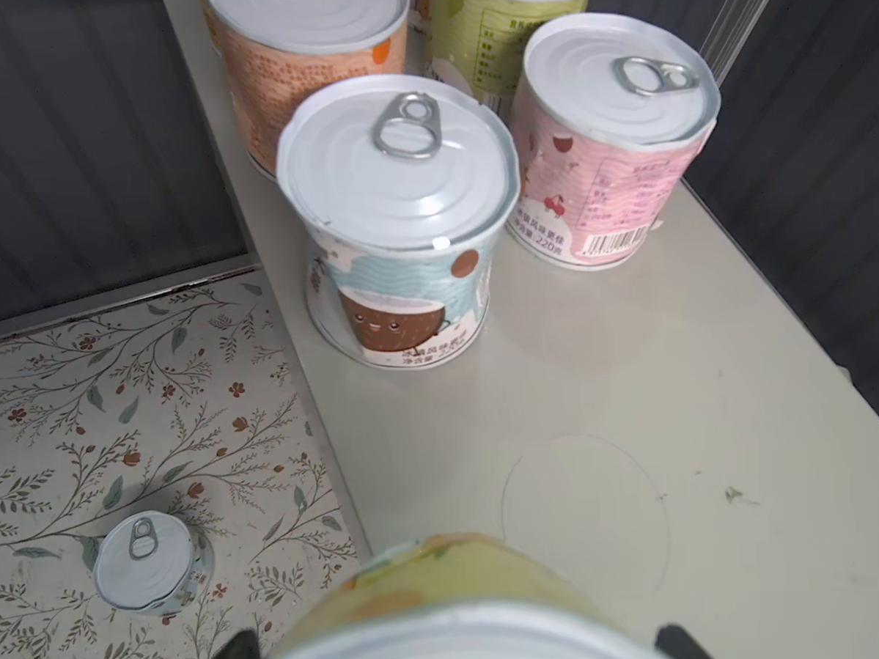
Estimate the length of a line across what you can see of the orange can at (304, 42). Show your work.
Actual size ≈ 7.1 cm
Opposite edges: (225, 65), (406, 15)
Apparent size = √((406 - 225)² + (65 - 15)²) = 188 px
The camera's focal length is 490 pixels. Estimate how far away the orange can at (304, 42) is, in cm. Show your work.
Distance from the camera = focal length × actual size / apparent size = 490 × 7.1 / 188 = 18.5 cm
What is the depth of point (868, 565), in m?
0.178
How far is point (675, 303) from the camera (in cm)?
22.1
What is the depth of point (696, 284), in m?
0.227
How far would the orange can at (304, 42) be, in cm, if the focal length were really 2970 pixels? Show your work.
Distance from the camera = focal length × actual size / apparent size = 2970 × 7.1 / 188 = 112.2 cm
